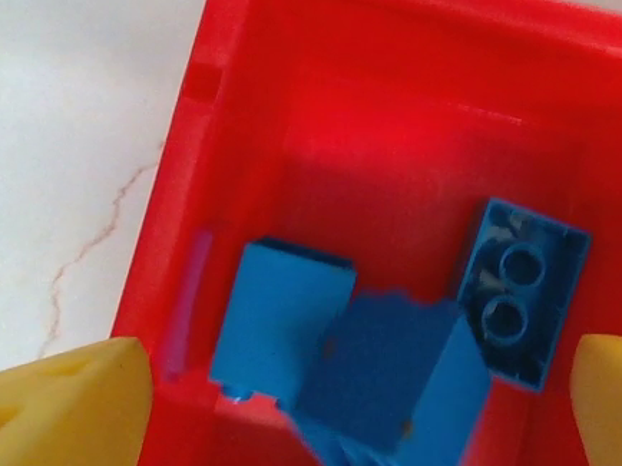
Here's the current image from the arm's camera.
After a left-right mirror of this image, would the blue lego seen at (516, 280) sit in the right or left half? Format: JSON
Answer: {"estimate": "left"}
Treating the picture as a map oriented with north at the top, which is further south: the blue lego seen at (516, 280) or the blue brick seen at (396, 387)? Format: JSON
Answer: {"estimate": "the blue brick"}
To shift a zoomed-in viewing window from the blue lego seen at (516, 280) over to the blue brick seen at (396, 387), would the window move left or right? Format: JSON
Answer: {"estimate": "left"}
